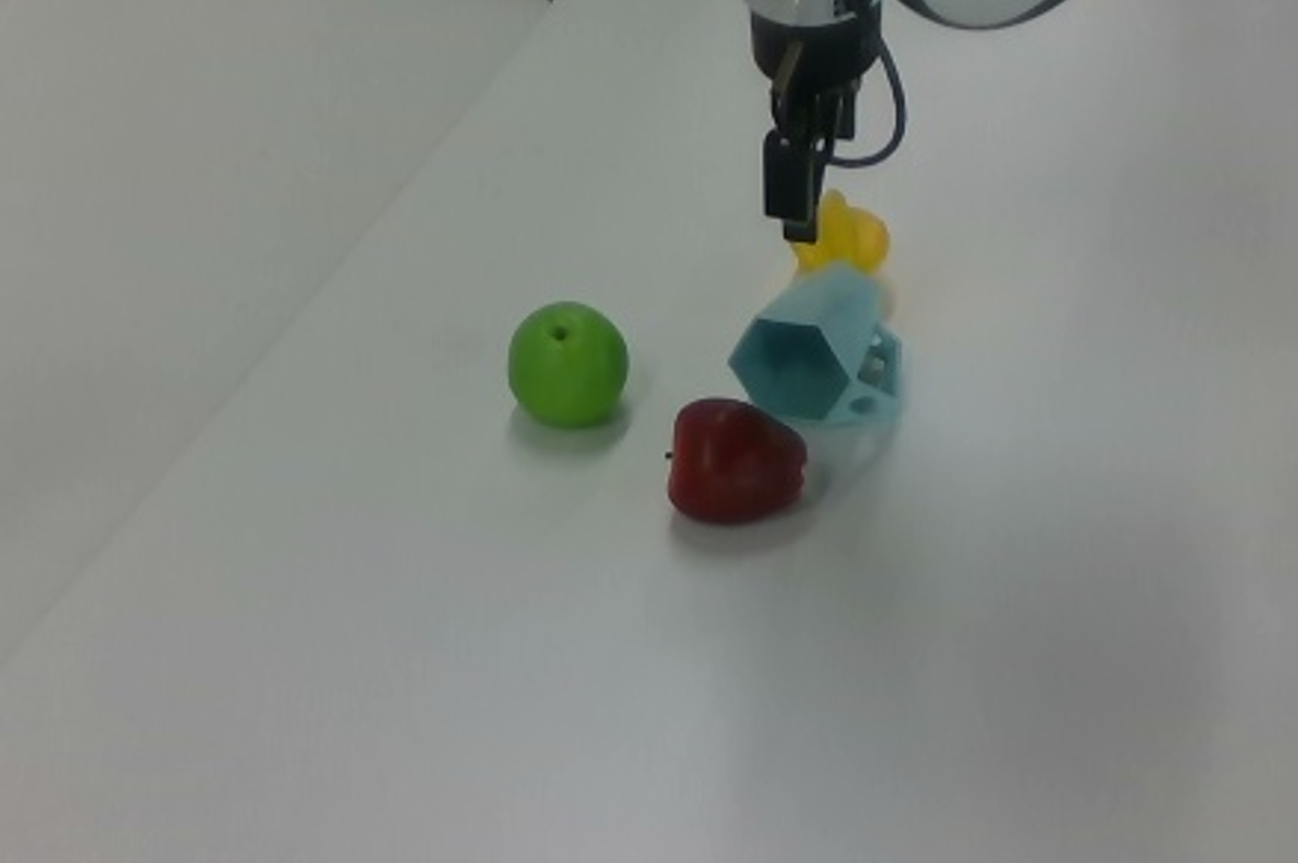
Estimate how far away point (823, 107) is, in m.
1.052
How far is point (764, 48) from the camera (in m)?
1.025
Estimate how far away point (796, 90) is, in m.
1.032
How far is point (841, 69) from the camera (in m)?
1.018
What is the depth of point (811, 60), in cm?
101.2
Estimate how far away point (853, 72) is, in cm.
102.4
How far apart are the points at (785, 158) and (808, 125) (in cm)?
2.7
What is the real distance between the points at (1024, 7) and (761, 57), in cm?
21.0
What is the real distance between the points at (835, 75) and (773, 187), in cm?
7.4
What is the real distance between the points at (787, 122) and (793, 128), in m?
0.007
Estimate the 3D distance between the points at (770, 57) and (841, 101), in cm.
5.9
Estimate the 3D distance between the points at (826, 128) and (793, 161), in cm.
4.2
